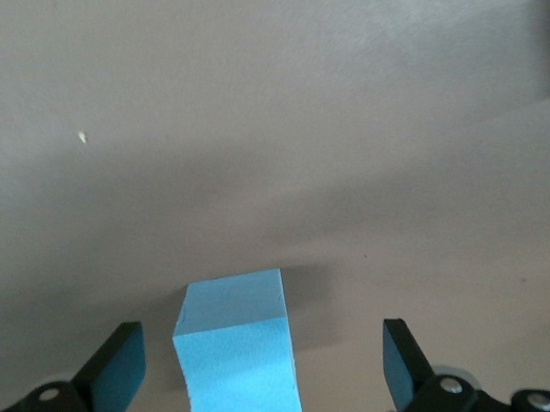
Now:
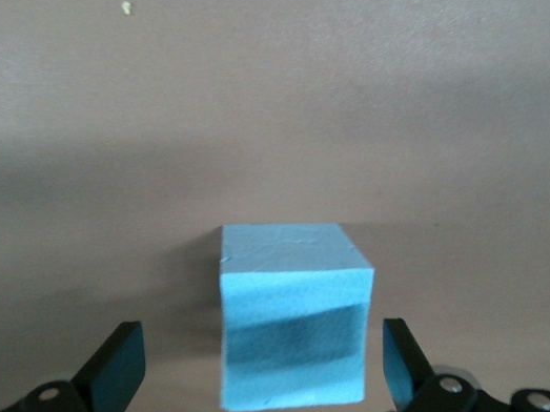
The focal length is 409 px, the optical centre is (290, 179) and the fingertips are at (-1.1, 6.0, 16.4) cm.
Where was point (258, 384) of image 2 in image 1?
[218, 409]
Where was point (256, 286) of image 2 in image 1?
[199, 343]
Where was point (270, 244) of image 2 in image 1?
[218, 301]
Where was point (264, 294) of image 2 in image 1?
[206, 348]
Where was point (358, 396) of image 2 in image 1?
[297, 410]
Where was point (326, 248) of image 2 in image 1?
[259, 300]
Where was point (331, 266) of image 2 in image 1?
[257, 318]
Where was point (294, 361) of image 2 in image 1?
[240, 391]
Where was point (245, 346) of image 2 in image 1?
[202, 384]
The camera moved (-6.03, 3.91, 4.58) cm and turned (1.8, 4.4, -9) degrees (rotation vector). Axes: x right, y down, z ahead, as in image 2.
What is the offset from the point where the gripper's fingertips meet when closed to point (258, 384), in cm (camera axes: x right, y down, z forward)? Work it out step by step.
In image 1: (218, 409)
Lens distortion: small
Without the rotation = (218, 409) rotated by (-1.8, -4.4, 9) degrees = (146, 414)
Disparity in x = 146 - 258 = -112 px
Pixels from centre = 146 - 290 = -144 px
Depth = (focal length * move right - pixels from centre * move ahead) / disparity = (409 * (-6.03) - (-144) * 4.58) / (-112) = (-2466.27 - (-659.52)) / (-112) = -1806.75 / (-112) = 16.1 cm
Right of the camera = (x - centre x) * depth / focal length = (258 - 290) * 16.1 / 409 = -1.3 cm
Down from the camera = (y - centre y) * depth / focal length = (384 - 179) * 16.1 / 409 = 8.1 cm
Offset = (right, down, depth) - fingertips = (-1.3, 8.1, 16.1) - (-1.1, 6.0, 16.4) = (-0.2, 2.1, -0.3) cm
Would closing now pinch that exact spot? no
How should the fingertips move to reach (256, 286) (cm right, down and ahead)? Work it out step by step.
In image 1: (199, 343)
Lens distortion: small
Without the rotation = (199, 343) rotated by (-1.8, -4.4, 9) degrees = (137, 343)
Disparity in x = 137 - 256 = -119 px
Pixels from centre = 137 - 290 = -153 px
Depth = (focal length * move right - pixels from centre * move ahead) / disparity = (409 * (-6.03) - (-153) * 4.58) / (-119) = (-2466.27 - (-700.74)) / (-119) = -1765.53 / (-119) = 14.8 cm
Right of the camera = (x - centre x) * depth / focal length = (256 - 290) * 14.8 / 409 = -1.2 cm
Down from the camera = (y - centre y) * depth / focal length = (286 - 179) * 14.8 / 409 = 3.9 cm
Offset = (right, down, depth) - fingertips = (-1.2, 3.9, 14.8) - (-1.1, 6.0, 16.4) = (-0.1, -2.1, -1.6) cm
Would closing now pinch that exact spot? no
